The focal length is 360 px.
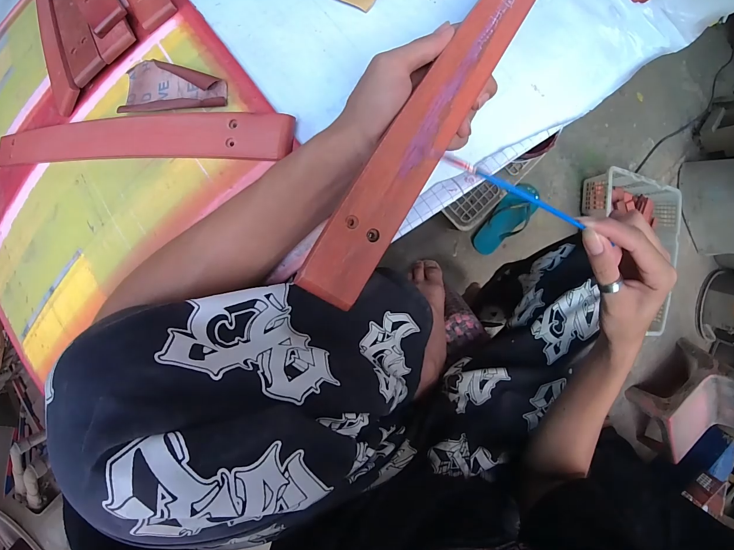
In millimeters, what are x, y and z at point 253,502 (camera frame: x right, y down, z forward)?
(-50, 98, 129)

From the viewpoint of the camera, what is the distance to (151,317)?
0.489 ft

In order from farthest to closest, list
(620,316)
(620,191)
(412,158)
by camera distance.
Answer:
(620,191) > (620,316) > (412,158)

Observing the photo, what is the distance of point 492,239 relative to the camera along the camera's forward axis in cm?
100.0

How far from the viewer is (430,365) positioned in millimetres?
447

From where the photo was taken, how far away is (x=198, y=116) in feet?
0.784

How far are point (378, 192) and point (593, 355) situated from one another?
0.854 feet

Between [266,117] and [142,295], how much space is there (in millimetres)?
154

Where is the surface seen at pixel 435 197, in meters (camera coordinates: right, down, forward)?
(0.054, -0.061, 0.277)

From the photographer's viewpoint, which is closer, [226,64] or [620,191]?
[226,64]

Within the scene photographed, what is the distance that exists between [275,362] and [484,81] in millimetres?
219

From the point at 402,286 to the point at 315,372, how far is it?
0.541ft

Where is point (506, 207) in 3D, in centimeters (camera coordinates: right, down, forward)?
(39.6, -19.1, 96.5)

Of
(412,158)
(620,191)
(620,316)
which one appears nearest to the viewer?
(412,158)

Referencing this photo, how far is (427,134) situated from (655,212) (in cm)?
119.5

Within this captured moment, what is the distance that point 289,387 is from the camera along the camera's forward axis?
18.1cm

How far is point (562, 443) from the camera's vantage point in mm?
318

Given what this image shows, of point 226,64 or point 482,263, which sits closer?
point 226,64

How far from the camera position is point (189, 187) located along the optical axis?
25.8cm

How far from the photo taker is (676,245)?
2.766 ft

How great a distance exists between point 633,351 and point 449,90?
0.261 meters

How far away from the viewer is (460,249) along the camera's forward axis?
1.017 m
